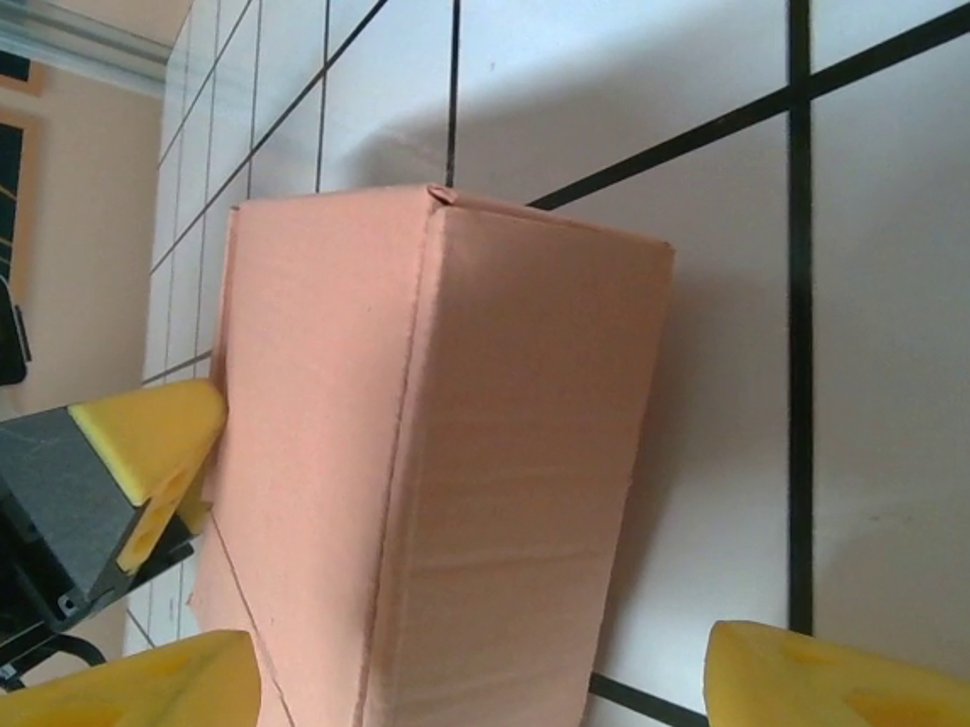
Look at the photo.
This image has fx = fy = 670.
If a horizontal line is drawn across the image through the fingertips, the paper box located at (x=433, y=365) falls above it.
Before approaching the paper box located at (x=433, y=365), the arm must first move 0.6 cm left and 4.0 cm up.
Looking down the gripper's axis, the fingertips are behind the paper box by 1.2 cm.
